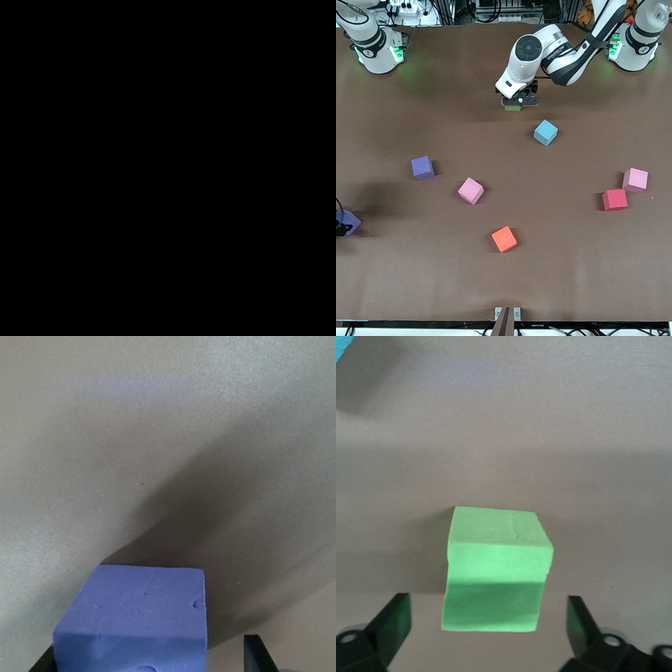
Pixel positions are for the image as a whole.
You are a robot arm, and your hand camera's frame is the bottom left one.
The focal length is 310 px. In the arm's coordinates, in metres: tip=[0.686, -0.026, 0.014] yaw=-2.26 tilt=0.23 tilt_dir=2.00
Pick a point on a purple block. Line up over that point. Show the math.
Purple block: at (136, 651)
Going straight down, the gripper lands at: (159, 641)
Offset right in the image ≈ -0.003 m
Offset up in the image ≈ 0.025 m, ignoring height (the point only appears below the landing spot because of the viewpoint)
Image right, in the arm's axes = (cos(yaw), sin(yaw)) = (cos(-2.26), sin(-2.26)) = (-0.636, -0.772)
Image up, in the arm's axes = (-sin(yaw), cos(yaw)) = (0.772, -0.636)
Move = offset right × image right + offset up × image up = -0.003 × (-0.636, -0.772) + 0.025 × (0.772, -0.636) = (0.021, -0.014) m
Target = tip + move = (0.686, -0.026) + (0.021, -0.014) = (0.707, -0.040) m
Length of the move = √(0.021² + (-0.014)²) = 0.025 m
Lined up before the move (within 0.02 m)? 0.025 ≥ 0.02, so no
